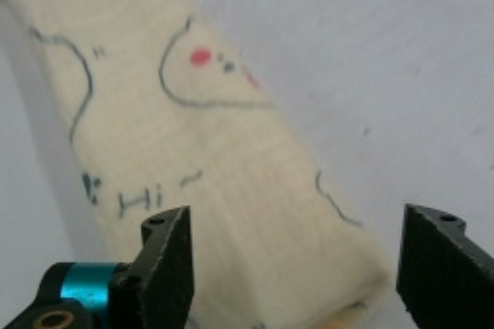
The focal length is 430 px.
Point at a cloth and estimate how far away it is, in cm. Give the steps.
Position in the image: (181, 140)
Edges: (93, 203), (285, 123)
Span in the image = sqrt((285 - 93)^2 + (203 - 123)^2) = 208 px
True span: about 7.1 cm
Depth = focal length * true span / span in the image = 430 * 7.1 / 208 = 14.7 cm
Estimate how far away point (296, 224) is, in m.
0.111
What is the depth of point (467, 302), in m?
0.074
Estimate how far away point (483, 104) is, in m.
0.152
